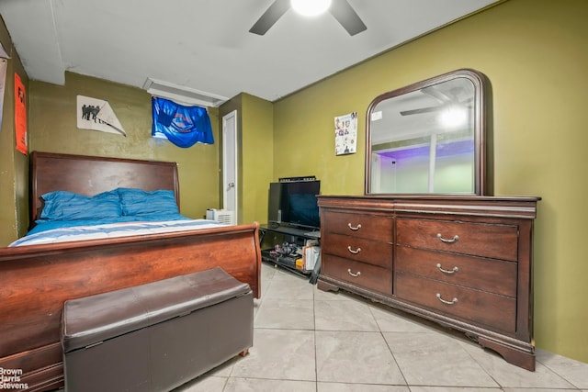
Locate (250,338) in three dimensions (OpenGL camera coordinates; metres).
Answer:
(-0.26, -0.85, -1.43)

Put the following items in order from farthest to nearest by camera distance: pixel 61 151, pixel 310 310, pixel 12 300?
pixel 61 151 > pixel 310 310 > pixel 12 300

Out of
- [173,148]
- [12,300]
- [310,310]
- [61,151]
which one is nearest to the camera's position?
[12,300]

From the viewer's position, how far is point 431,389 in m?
1.23

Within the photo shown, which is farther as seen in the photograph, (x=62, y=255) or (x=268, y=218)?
(x=268, y=218)

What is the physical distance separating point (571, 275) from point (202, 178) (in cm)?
409

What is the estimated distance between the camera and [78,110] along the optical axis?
2.92 m

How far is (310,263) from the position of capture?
2.75 meters

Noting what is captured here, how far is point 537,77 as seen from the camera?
1.62 metres

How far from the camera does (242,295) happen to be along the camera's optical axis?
137 centimetres

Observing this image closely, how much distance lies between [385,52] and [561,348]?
271 centimetres

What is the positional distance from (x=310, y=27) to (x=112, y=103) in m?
2.75

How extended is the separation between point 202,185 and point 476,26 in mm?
3745

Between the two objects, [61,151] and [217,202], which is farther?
[217,202]

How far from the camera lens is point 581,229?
1.46m

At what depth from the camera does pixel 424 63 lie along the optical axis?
7.16ft

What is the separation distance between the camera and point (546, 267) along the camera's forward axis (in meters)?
1.56

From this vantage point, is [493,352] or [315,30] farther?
[315,30]

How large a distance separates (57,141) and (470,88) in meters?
4.30

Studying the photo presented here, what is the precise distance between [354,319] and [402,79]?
7.34 ft

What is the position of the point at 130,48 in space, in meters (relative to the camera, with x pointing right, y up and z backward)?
(-1.64, 1.49, -2.40)

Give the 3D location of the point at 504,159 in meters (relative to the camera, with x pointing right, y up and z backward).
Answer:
(1.54, 0.27, -1.74)

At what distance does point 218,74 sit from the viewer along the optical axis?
2.95 m
